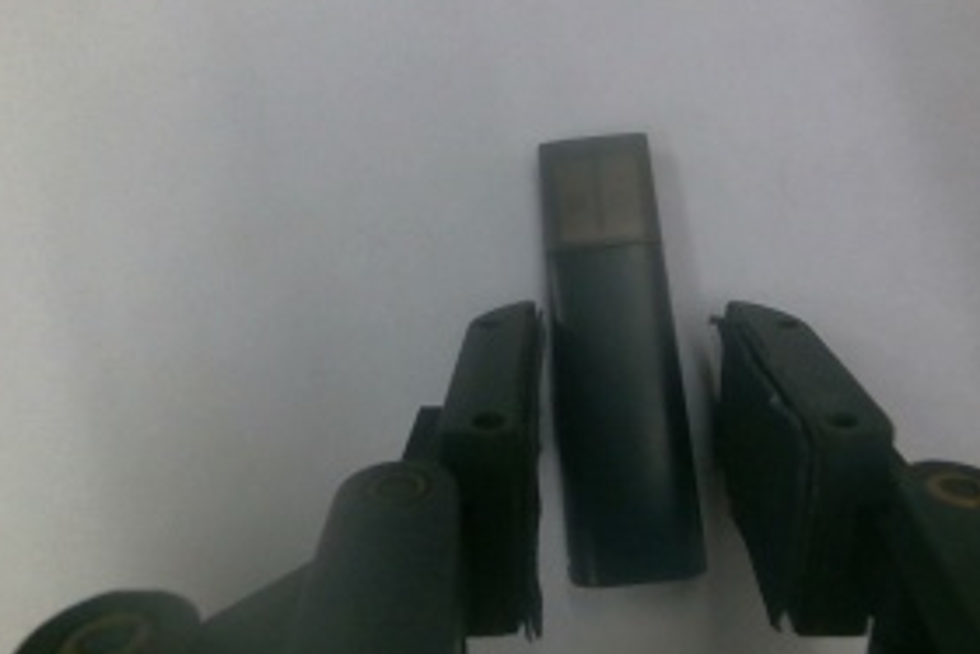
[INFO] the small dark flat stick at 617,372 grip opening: 1.5 centimeters
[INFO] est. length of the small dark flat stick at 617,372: 5.3 centimeters
